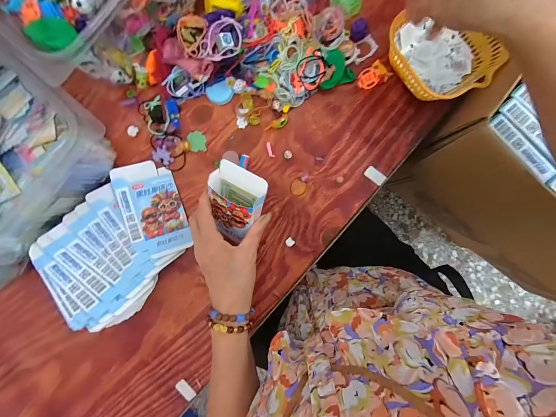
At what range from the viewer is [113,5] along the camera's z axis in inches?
11.86

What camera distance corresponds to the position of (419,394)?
18.2 cm

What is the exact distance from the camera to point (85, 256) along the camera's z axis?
36.4 cm

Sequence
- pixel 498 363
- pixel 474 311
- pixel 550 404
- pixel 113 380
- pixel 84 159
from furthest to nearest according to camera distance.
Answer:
1. pixel 113 380
2. pixel 84 159
3. pixel 474 311
4. pixel 498 363
5. pixel 550 404

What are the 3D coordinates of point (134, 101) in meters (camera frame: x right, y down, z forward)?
(-0.230, -0.171, 0.417)

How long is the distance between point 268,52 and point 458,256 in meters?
1.022

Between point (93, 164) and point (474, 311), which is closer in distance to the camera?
point (474, 311)

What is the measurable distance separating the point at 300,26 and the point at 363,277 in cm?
38.7

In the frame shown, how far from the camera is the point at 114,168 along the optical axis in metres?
0.399

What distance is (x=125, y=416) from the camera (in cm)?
40.8

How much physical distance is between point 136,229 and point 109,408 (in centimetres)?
28.5

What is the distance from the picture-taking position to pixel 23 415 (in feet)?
1.342

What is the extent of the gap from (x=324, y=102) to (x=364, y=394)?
37.1cm

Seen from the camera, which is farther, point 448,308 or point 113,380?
point 113,380

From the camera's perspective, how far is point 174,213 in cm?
40.3

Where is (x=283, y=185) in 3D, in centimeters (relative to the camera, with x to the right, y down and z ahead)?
(0.9, -3.5, 40.7)

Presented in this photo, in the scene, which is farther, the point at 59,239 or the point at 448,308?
the point at 59,239

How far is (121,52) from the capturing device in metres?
0.366

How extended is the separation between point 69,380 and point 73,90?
0.470m

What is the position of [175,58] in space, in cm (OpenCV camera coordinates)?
(-15.3, -22.5, 39.1)

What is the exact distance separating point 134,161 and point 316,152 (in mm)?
287

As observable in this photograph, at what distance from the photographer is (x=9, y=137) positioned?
36.9 centimetres

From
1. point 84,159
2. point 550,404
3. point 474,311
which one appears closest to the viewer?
point 550,404
